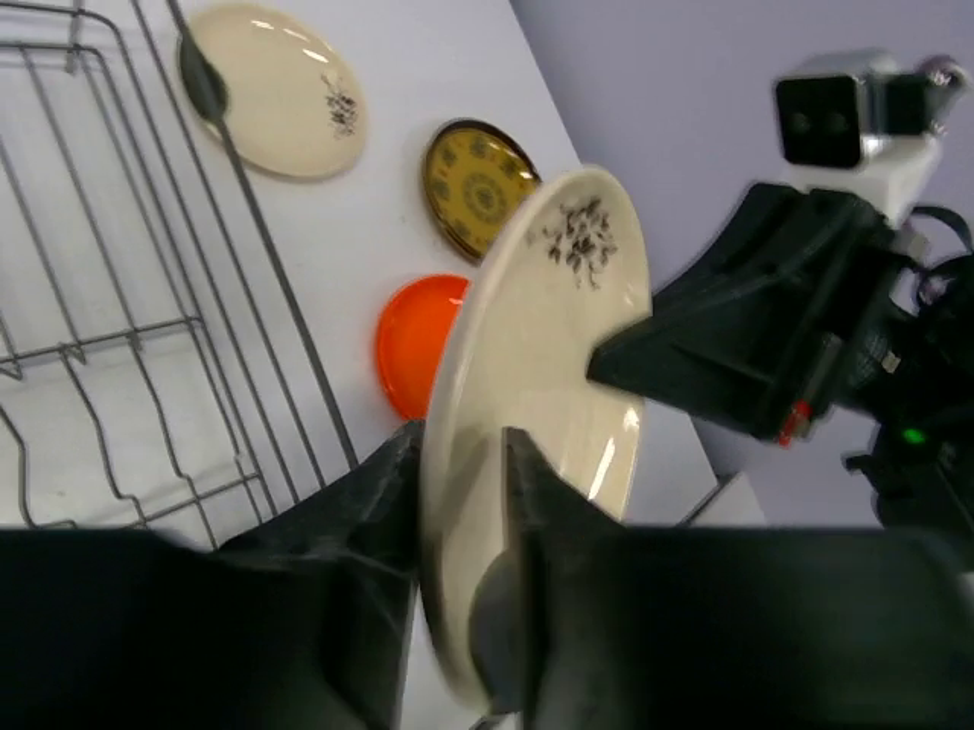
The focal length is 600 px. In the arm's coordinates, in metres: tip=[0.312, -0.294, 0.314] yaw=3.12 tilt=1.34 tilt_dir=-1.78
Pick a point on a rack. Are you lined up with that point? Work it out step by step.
Rack: at (149, 411)
Going straight down, the gripper lands at: (462, 437)
Offset right in the image ≈ -0.037 m
Offset up in the image ≈ 0.074 m
Image right, in the arm's axes = (cos(yaw), sin(yaw)) = (cos(3.12), sin(3.12)) = (-1.000, 0.022)
Image up, in the arm's axes = (-sin(yaw), cos(yaw)) = (-0.022, -1.000)
Move = offset right * image right + offset up * image up = -0.037 * (-1.000, 0.022) + 0.074 * (-0.022, -1.000) = (0.035, -0.075) m
Target = tip + move = (0.312, -0.294) + (0.035, -0.075) = (0.347, -0.369) m
Distance to move = sqrt(0.035^2 + (-0.075)^2) = 0.083 m
Lined up (within 0.02 m)? 0.083 >= 0.02, so no
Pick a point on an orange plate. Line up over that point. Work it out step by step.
Orange plate: at (417, 318)
Going straight down, the gripper lands at: (462, 437)
Offset right in the image ≈ 0.142 m, ignoring height (the point only appears left of the landing spot because of the viewpoint)
Offset up in the image ≈ 0.189 m
Image right, in the arm's axes = (cos(yaw), sin(yaw)) = (cos(3.12), sin(3.12)) = (-1.000, 0.022)
Image up, in the arm's axes = (-sin(yaw), cos(yaw)) = (-0.022, -1.000)
Move = offset right * image right + offset up * image up = 0.142 * (-1.000, 0.022) + 0.189 * (-0.022, -1.000) = (-0.146, -0.186) m
Target = tip + move = (0.312, -0.294) + (-0.146, -0.186) = (0.166, -0.480) m
Distance to move = sqrt((-0.146)^2 + (-0.186)^2) = 0.236 m
Lined up to begin with (within 0.02 m)? 0.236 >= 0.02, so no
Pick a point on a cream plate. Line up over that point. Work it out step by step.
Cream plate: at (296, 120)
Going straight down, the gripper lands at: (462, 437)
Offset right in the image ≈ 0.017 m, ignoring height (the point only appears left of the landing spot because of the viewpoint)
Offset up in the image ≈ 0.329 m
Image right, in the arm's axes = (cos(yaw), sin(yaw)) = (cos(3.12), sin(3.12)) = (-1.000, 0.022)
Image up, in the arm's axes = (-sin(yaw), cos(yaw)) = (-0.022, -1.000)
Move = offset right * image right + offset up * image up = 0.017 * (-1.000, 0.022) + 0.329 * (-0.022, -1.000) = (-0.024, -0.329) m
Target = tip + move = (0.312, -0.294) + (-0.024, -0.329) = (0.288, -0.623) m
Distance to move = sqrt((-0.024)^2 + (-0.329)^2) = 0.330 m
Lined up to begin with (within 0.02 m)? 0.330 >= 0.02, so no
